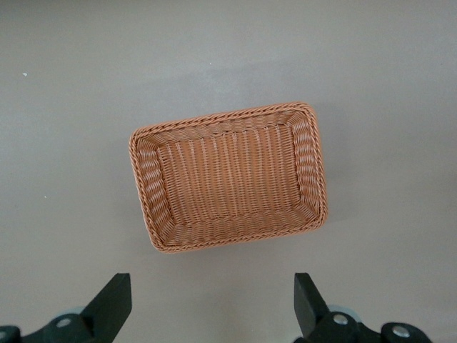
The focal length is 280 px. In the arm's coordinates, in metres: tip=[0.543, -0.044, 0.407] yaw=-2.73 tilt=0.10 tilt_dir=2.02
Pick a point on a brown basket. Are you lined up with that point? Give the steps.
Brown basket: at (235, 176)
Going straight down, the gripper lands at: (224, 168)
Gap right in the image ≈ 0.022 m
Gap up in the image ≈ -0.019 m
Image right, in the arm's axes = (cos(yaw), sin(yaw)) = (cos(-2.73), sin(-2.73)) = (-0.916, -0.400)
Image up, in the arm's axes = (-sin(yaw), cos(yaw)) = (0.400, -0.916)
Move = gap right · image right + gap up · image up = 0.022 · (-0.916, -0.400) + (-0.019) · (0.400, -0.916) = (-0.028, 0.009) m
Target = tip + move = (0.543, -0.044) + (-0.028, 0.009) = (0.515, -0.035) m
Length of the move = √((-0.028)² + 0.009²) = 0.029 m
Lined up (within 0.02 m)? 0.029 ≥ 0.02, so no
